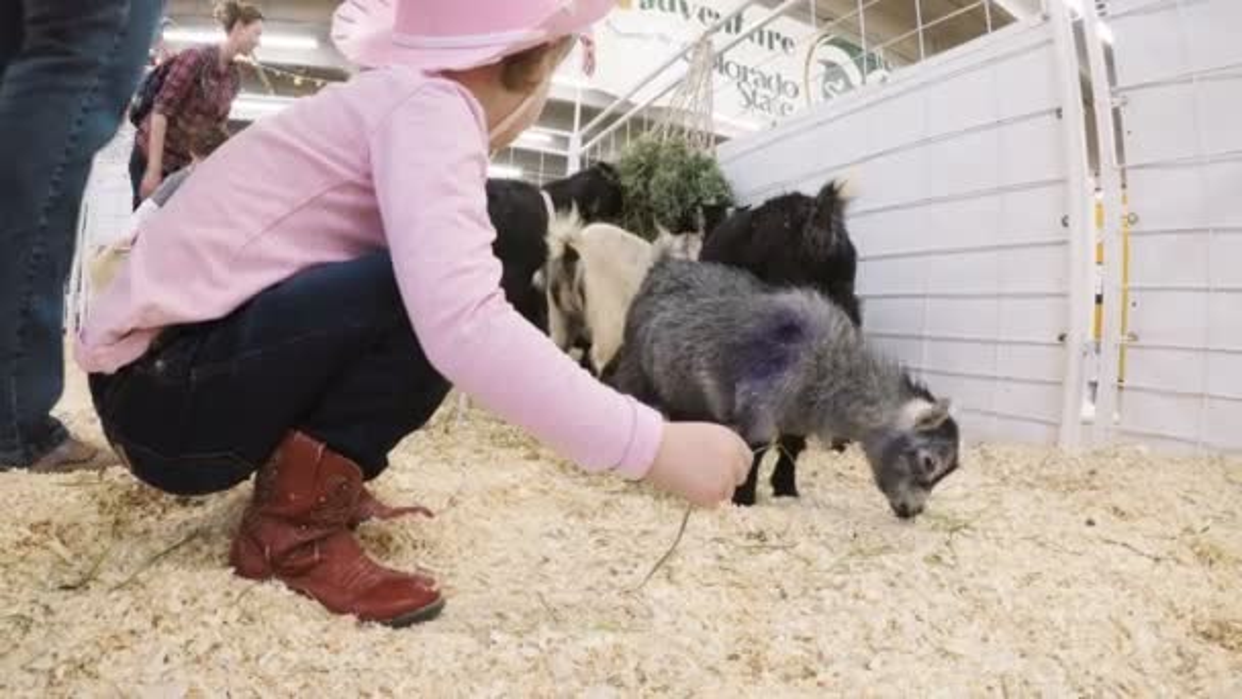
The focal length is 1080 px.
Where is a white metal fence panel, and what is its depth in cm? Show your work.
Location: (961, 221)
Opposite edges: (908, 74), (1046, 442)
Span in pixels = √((1046 − 908)² + (442 − 74)²) = 393 px
True span ≈ 71.7 cm
Distance from the camera = focal length × true span / span in pixels = 1080 × 71.7 / 393 = 197.0 cm
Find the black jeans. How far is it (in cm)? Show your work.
Location: (274, 383)
Opposite edges: (107, 432), (417, 342)
Span in pixels = √((417 − 107)² + (432 − 342)²) = 323 px
True span ≈ 27.4 cm
Distance from the camera = focal length × true span / span in pixels = 1080 × 27.4 / 323 = 91.6 cm
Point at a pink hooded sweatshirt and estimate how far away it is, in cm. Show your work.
Location: (350, 213)
Opposite edges: (186, 180), (660, 417)
Span in pixels = √((660 − 186)² + (417 − 180)²) = 530 px
True span ≈ 41.6 cm
Distance from the camera = focal length × true span / span in pixels = 1080 × 41.6 / 530 = 84.8 cm
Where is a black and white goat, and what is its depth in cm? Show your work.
Location: (779, 375)
Opposite edges: (632, 305), (954, 456)
Span in pixels = √((954 − 632)² + (456 − 305)²) = 356 px
True span ≈ 48.7 cm
Distance from the camera = focal length × true span / span in pixels = 1080 × 48.7 / 356 = 147.7 cm
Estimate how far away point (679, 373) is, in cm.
159.7
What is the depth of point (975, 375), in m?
1.979
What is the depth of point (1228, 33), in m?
1.623
